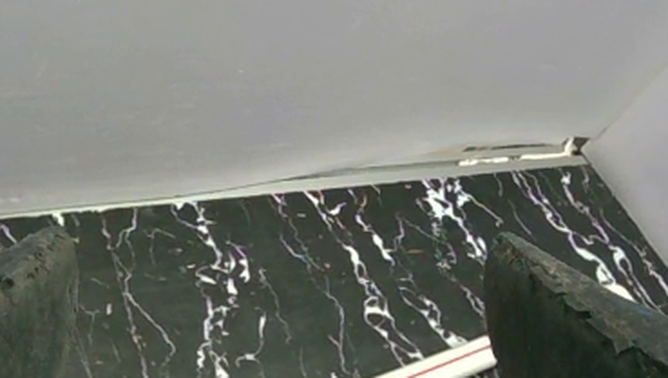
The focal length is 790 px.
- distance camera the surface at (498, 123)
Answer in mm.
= 827
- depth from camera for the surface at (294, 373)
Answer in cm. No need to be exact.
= 59
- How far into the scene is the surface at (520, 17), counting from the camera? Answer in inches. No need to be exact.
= 27
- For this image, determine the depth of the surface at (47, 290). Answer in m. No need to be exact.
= 0.13
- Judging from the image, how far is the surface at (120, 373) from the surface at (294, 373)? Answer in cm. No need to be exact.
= 13
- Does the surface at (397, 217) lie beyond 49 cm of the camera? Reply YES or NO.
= YES
